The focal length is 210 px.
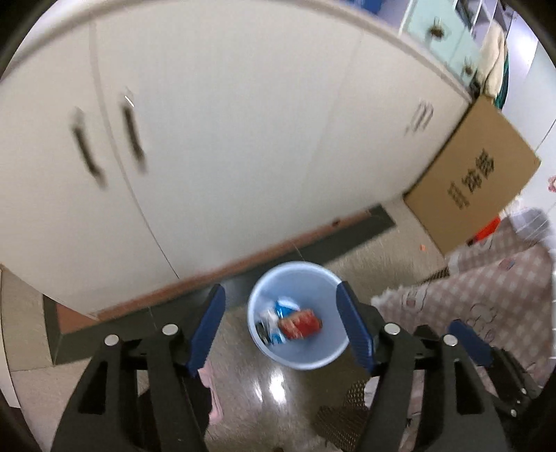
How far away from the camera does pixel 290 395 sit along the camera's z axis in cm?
52.8

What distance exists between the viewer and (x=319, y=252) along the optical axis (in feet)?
2.745

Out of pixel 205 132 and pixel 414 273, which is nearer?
pixel 205 132

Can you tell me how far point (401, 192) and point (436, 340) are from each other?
1223 millimetres

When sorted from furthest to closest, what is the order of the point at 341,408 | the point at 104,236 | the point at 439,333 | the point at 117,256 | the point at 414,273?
the point at 414,273 > the point at 341,408 > the point at 117,256 > the point at 104,236 > the point at 439,333

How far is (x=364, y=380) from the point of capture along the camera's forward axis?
0.577 m

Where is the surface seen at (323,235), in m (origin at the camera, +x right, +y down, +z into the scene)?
(0.184, 0.020, 0.884)

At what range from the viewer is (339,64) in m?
0.257

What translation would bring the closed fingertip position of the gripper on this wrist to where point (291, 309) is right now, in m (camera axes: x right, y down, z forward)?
(0.037, 0.210, 0.505)

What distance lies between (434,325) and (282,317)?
0.437 meters

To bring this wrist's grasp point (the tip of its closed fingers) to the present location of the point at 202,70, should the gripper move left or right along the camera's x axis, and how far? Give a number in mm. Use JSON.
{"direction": "left", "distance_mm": 91}

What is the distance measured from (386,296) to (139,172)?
1.685ft

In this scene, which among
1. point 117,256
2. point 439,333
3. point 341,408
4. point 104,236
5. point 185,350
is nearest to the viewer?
point 185,350

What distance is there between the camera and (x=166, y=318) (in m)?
0.589

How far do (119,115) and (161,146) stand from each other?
0.082 metres

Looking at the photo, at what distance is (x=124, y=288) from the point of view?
47.9 cm

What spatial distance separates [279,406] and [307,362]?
0.268 metres

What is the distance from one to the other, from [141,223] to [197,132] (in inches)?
8.02

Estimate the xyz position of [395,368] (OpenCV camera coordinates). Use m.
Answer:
(0.038, 0.045, 0.051)

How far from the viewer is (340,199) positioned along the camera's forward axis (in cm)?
70.6

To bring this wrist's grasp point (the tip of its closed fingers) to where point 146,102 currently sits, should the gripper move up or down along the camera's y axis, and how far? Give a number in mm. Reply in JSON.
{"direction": "up", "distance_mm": 188}

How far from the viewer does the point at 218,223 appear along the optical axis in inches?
18.76

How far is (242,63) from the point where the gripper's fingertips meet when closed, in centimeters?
26.0

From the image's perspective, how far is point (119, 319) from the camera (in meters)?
0.538

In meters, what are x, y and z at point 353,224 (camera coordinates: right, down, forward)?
(0.346, -0.032, 0.952)

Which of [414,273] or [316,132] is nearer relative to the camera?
[316,132]
